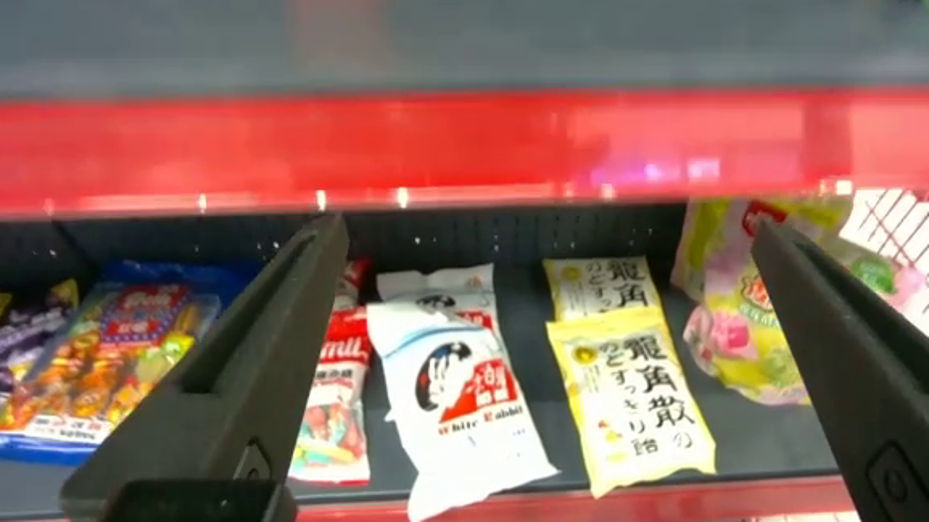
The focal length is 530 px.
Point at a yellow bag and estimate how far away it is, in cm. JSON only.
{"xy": [646, 439], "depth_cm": 47.9}
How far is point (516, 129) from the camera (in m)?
0.189
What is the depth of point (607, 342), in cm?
54.9
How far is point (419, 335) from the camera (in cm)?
49.3
